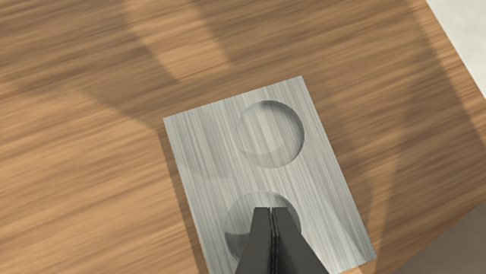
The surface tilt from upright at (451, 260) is 0°.
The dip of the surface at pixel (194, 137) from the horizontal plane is 0°.
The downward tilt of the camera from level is 77°.
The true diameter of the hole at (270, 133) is 41 mm.
